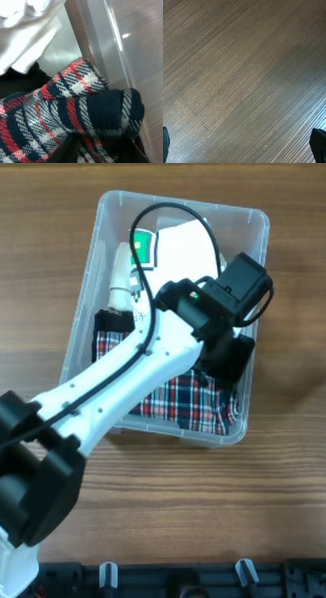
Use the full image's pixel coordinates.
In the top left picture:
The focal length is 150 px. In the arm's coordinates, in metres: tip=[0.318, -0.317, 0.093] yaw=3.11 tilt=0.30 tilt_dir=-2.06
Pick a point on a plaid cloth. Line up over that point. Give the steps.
Plaid cloth: pixel (42, 123)
Spot straight below the gripper: (97, 140)
Error right in the picture ≈ -0.032 m
Error up in the picture ≈ 0.012 m
Picture right, in the arm's axes = (cos(yaw), sin(yaw)) = (cos(3.11), sin(3.11)) = (-1.000, 0.032)
Picture up, in the arm's axes = (-sin(yaw), cos(yaw)) = (-0.032, -1.000)
Move = error right × picture right + error up × picture up = -0.032 × (-1.000, 0.032) + 0.012 × (-0.032, -1.000) = (0.032, -0.013) m
New position = tip + move = (0.318, -0.317) + (0.032, -0.013) = (0.350, -0.330) m
Distance to move = √(0.032² + (-0.013)²) = 0.035 m
Lined up already (within 0.02 m)? 0.035 ≥ 0.02, so no
